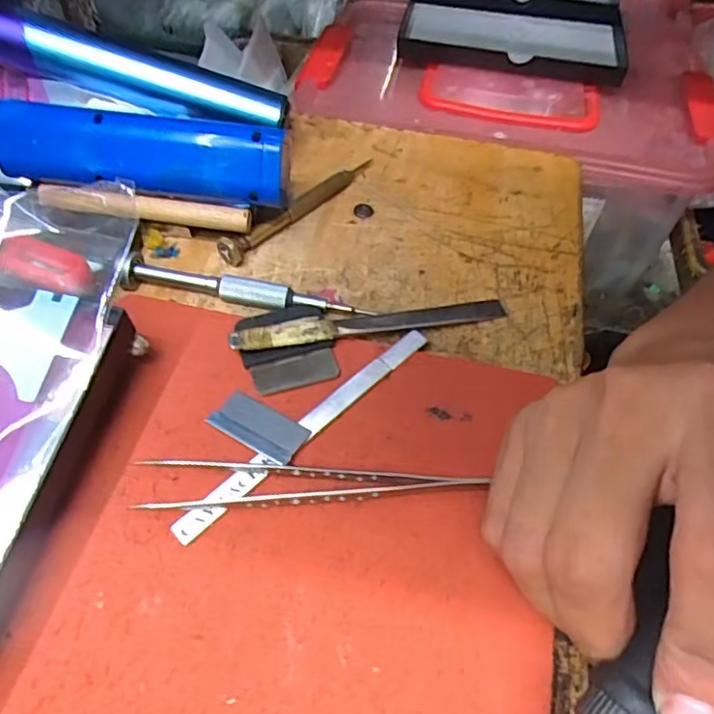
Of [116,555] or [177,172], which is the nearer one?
[116,555]

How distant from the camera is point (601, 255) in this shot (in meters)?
0.463

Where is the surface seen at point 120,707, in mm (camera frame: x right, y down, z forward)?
(-69, 102, 170)

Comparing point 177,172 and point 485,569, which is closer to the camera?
point 485,569

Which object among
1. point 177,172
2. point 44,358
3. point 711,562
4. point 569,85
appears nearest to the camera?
point 711,562

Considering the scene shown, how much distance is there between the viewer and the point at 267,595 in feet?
0.625

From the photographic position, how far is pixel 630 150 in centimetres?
41.1

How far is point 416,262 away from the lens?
0.949 ft

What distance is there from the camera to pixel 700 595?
131 mm

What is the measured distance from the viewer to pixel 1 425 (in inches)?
7.65

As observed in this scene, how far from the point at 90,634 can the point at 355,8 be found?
1.585 ft

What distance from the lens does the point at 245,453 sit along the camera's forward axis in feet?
0.715

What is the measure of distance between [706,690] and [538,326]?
0.537 ft

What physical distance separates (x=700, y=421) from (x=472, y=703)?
10.6 cm

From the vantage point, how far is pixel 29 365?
8.03 inches

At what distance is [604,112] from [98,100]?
343mm

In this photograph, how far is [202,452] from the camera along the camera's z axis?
0.219 metres

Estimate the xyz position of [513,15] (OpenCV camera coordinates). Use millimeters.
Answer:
(130, -283, 484)

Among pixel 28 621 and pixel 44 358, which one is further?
pixel 44 358

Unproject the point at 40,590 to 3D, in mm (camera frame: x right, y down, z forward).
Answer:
(-102, 75, 187)

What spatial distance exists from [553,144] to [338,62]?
17.3 cm

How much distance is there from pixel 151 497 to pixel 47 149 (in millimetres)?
160

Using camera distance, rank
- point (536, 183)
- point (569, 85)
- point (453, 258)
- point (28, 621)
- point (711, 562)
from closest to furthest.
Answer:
point (711, 562) < point (28, 621) < point (453, 258) < point (536, 183) < point (569, 85)
